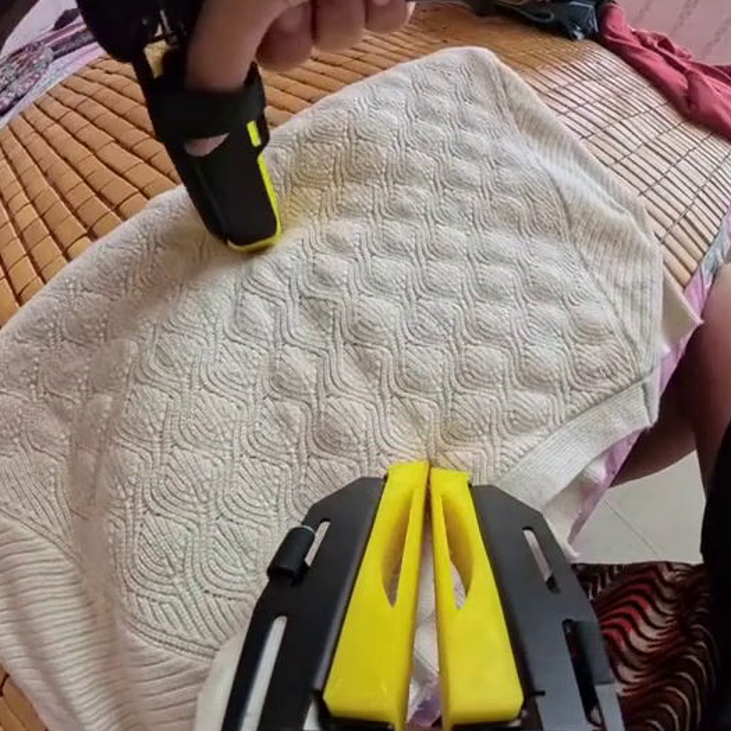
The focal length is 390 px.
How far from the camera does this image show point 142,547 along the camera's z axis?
0.137 metres

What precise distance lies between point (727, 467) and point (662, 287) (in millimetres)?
132

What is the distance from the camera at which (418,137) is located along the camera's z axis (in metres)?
0.234

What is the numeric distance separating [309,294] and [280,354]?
3.3cm

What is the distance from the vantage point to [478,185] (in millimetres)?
225

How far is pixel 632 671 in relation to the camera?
15.8 centimetres

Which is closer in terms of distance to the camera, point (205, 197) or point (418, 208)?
point (205, 197)

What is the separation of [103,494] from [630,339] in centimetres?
27.2

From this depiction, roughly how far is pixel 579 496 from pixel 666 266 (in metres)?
0.196

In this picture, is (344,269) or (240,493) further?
(344,269)

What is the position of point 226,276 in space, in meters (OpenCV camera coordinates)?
(-0.068, -0.045, 0.191)

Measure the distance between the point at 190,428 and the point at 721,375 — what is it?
1.131 feet

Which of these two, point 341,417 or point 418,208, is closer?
point 341,417

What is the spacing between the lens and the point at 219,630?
124 mm

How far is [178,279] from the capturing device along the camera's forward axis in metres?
0.191

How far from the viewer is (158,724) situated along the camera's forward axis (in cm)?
10.7

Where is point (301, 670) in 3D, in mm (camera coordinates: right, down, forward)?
(-14, 52, 55)

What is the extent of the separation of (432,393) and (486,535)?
0.086 m

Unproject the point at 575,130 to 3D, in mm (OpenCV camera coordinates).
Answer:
(175, -227, 301)

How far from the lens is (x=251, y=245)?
19.1 cm

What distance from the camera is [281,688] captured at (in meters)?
0.052
